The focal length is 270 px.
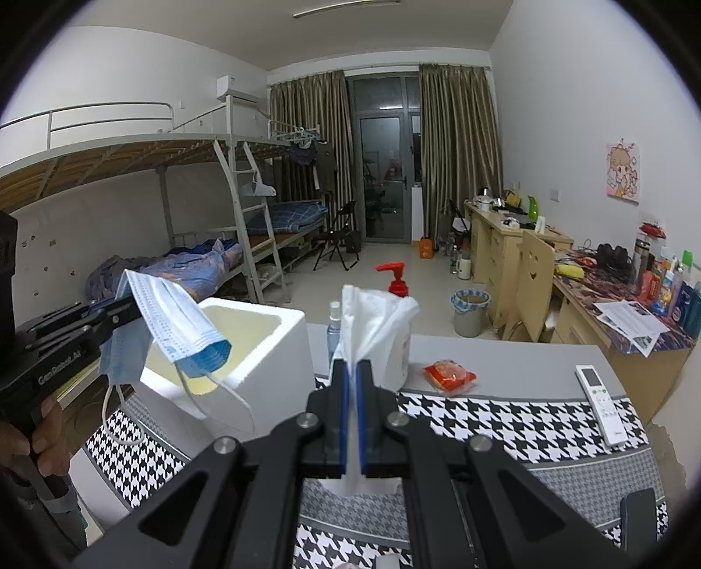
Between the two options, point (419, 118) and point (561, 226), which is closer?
point (561, 226)

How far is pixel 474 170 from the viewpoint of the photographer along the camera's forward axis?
3067 millimetres

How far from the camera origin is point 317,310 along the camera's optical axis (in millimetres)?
2246

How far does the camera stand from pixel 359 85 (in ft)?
10.013

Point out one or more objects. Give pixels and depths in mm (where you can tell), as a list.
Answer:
- masks (175, 324): 132 mm
- box (281, 350): 267 mm
- red packet (449, 375): 387 mm
- white tissue (373, 311): 136 mm
- white remote (600, 403)
- houndstooth cloth (504, 420): 315 mm

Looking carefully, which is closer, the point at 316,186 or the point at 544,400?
the point at 544,400

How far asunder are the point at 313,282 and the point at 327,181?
1603 mm

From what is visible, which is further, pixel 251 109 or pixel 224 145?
pixel 251 109

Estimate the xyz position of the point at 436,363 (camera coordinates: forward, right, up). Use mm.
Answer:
(431, 145, -110)

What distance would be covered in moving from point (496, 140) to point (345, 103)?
2161mm

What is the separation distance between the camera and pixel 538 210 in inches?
76.01

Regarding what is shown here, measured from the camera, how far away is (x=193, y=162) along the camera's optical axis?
2.241 metres

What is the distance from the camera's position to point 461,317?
1701 millimetres

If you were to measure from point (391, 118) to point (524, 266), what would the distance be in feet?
10.670

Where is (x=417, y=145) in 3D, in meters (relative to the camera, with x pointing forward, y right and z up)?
(3.286, 0.941, 2.165)

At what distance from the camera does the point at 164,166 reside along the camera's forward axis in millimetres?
1935

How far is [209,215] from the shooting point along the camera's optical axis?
8.929 feet

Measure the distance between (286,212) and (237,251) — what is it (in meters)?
1.644
